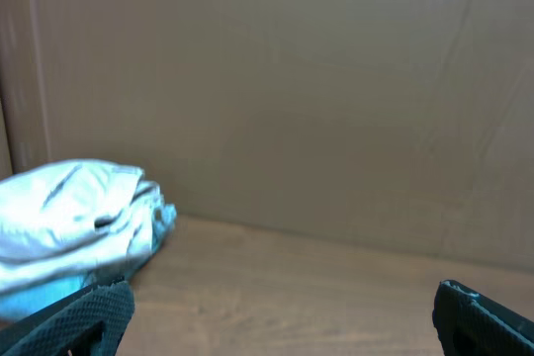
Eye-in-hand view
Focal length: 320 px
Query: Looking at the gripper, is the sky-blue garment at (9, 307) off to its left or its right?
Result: From what I can see, left.
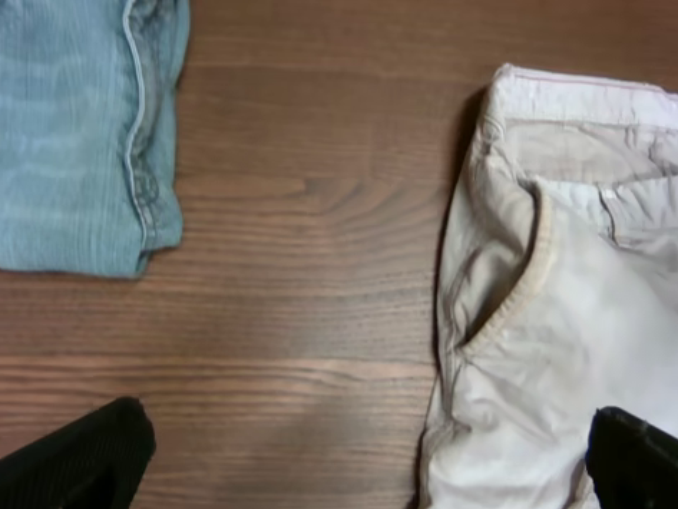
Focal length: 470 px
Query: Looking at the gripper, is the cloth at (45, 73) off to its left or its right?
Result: From what I can see, left.
